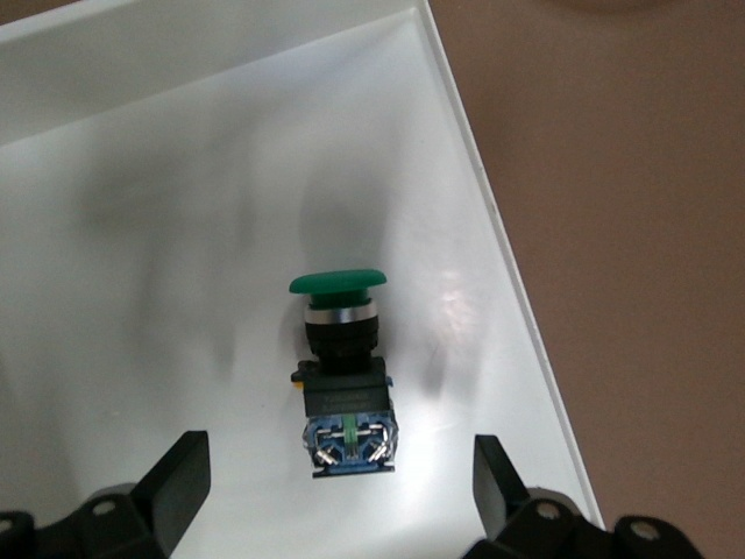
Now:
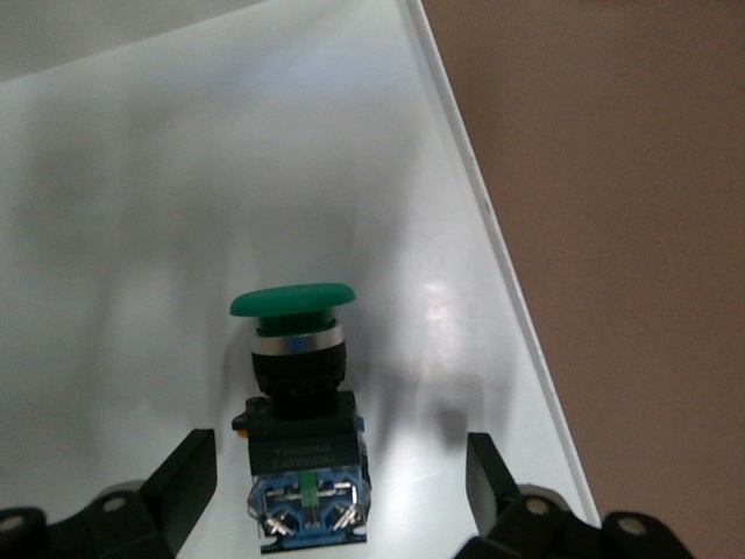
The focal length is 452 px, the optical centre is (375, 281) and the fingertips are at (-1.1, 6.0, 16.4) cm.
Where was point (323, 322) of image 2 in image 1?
[360, 299]
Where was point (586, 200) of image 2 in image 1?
[585, 201]
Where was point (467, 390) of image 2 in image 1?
[476, 359]
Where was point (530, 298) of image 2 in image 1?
[533, 286]
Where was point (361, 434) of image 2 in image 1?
[391, 388]
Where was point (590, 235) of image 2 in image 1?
[588, 232]
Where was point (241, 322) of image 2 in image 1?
[297, 297]
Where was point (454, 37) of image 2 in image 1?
[468, 58]
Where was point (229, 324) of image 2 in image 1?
[287, 298]
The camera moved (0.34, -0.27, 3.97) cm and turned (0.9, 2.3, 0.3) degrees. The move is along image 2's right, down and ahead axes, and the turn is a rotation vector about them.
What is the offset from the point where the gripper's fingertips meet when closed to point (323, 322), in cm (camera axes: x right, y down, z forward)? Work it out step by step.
Same point in image 1: (360, 299)
Lens distortion: small
With the camera's turn undone = (360, 299) rotated by (-0.9, -2.3, -0.3) degrees = (342, 306)
Disparity in x = 342 - 323 = 19 px
Pixels from centre = 342 - 375 = -33 px
Depth = (focal length × move right - pixels from centre × move ahead) / disparity = (452 × 0.34 - (-33) × 3.97) / 19 = (153.68 - (-131.01)) / 19 = 284.69 / 19 = 15.0 cm
Right of the camera = (x - centre x) × depth / focal length = (323 - 375) × 15.0 / 452 = -1.7 cm
Down from the camera = (y - centre y) × depth / focal length = (322 - 281) × 15.0 / 452 = 1.4 cm
Offset = (right, down, depth) - fingertips = (-1.7, 1.4, 15.0) - (-1.1, 6.0, 16.4) = (-0.6, -4.6, -1.4) cm
If I closed now, would that point be between the fingertips? no
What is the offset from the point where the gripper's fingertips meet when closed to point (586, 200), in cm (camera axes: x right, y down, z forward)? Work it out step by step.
Same point in image 1: (585, 201)
Lens distortion: small
With the camera's turn undone = (585, 201) rotated by (-0.9, -2.3, -0.3) degrees = (562, 209)
Disparity in x = 562 - 586 = -24 px
Pixels from centre = 562 - 375 = 187 px
Depth = (focal length × move right - pixels from centre × move ahead) / disparity = (452 × 0.34 - 187 × 3.97) / (-24) = (153.68 - 742.39) / (-24) = -588.71 / (-24) = 24.5 cm
Right of the camera = (x - centre x) × depth / focal length = (586 - 375) × 24.5 / 452 = 11.4 cm
Down from the camera = (y - centre y) × depth / focal length = (200 - 281) × 24.5 / 452 = -4.4 cm
Offset = (right, down, depth) - fingertips = (11.4, -4.4, 24.5) - (-1.1, 6.0, 16.4) = (12.5, -10.4, 8.1) cm
If I closed now, would that point be between the fingertips? no
